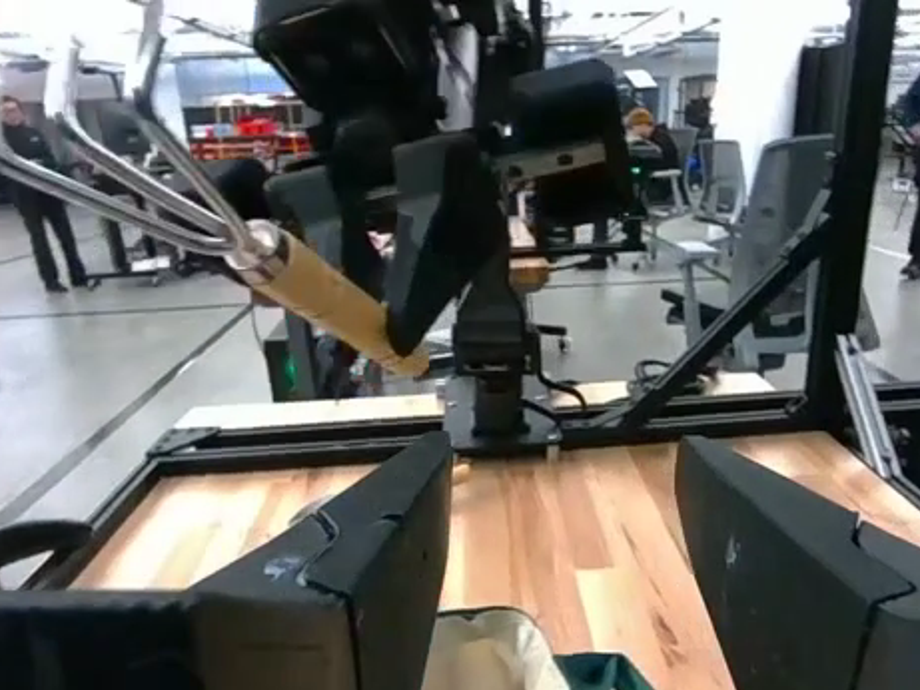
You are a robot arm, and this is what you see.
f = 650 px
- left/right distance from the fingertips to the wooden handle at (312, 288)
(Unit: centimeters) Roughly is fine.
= 7 to the left
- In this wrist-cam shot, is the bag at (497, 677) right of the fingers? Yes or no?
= No.
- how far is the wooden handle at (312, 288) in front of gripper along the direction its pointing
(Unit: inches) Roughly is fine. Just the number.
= 3
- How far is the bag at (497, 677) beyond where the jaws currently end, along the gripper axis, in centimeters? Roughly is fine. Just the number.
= 12
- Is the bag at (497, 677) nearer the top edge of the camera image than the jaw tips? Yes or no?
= No.
